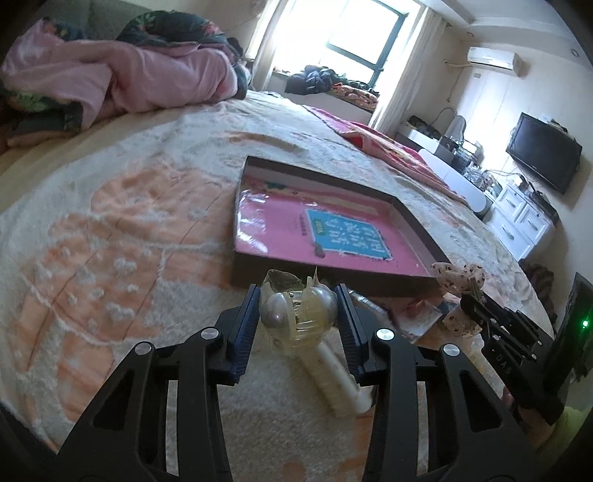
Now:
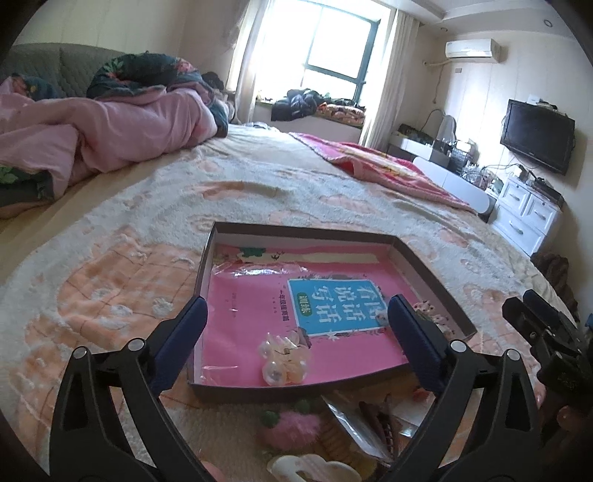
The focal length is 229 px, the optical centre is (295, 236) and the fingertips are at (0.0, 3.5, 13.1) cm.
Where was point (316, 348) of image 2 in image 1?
[329, 258]
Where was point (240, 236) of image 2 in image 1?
[266, 171]
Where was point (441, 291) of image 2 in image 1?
[435, 248]
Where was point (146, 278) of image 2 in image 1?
[182, 191]
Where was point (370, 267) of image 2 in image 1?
[371, 216]
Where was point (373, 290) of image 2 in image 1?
[374, 232]
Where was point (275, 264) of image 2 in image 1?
[295, 197]
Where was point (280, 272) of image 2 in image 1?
[298, 203]
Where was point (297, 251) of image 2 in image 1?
[313, 192]
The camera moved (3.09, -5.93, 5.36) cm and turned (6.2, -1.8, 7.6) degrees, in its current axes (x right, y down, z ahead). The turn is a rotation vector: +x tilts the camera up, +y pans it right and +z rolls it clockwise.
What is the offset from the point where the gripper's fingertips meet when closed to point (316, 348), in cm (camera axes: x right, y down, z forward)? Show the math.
Same point in image 1: (329, 258)
Lens distortion: too large to triangulate
Estimated depth ~ 20.0 cm
Right of the camera ~ 2.0 cm
Down from the camera ~ 10.7 cm
From the fingertips = (right, down, depth) - fingertips = (2.0, 10.7, 20.0) - (0.0, 3.5, 13.1) = (2.0, 7.2, 6.9) cm
Between the fingers? no
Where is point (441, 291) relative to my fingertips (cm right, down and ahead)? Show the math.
Same point in image 1: (435, 248)
Lens distortion: too large to triangulate
Estimated depth ~ 26.2 cm
Right of the camera ~ 20.1 cm
Down from the camera ~ 7.6 cm
From the fingertips = (right, down, depth) - fingertips = (20.1, 7.6, 26.2) - (0.0, 3.5, 13.1) = (20.1, 4.1, 13.1) cm
Between the fingers? no
